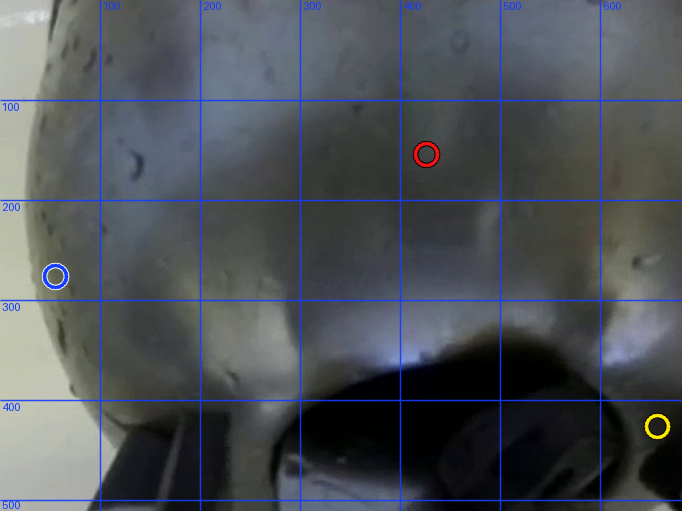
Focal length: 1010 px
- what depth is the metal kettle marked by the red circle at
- 0.145 m.
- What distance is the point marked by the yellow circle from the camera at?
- 0.166 m.
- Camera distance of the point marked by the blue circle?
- 0.168 m.
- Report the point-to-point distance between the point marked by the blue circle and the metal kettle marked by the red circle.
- 0.067 m.
